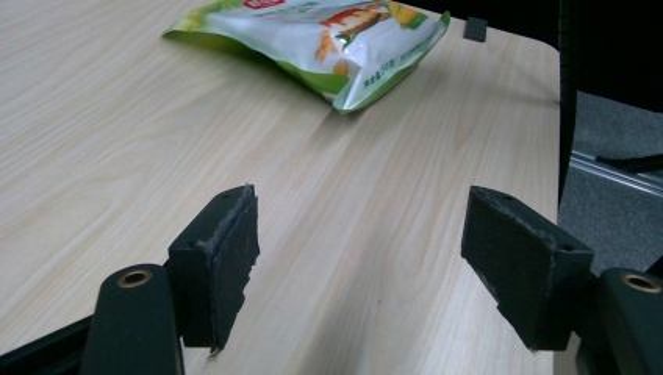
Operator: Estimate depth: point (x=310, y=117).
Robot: 9 inches
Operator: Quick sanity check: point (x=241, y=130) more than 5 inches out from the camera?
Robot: yes
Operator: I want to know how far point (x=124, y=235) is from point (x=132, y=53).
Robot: 7 inches
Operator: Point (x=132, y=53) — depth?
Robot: 11 inches
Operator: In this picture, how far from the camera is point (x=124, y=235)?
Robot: 7 inches
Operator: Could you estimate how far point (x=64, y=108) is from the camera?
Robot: 9 inches
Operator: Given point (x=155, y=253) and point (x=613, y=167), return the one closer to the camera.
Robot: point (x=155, y=253)
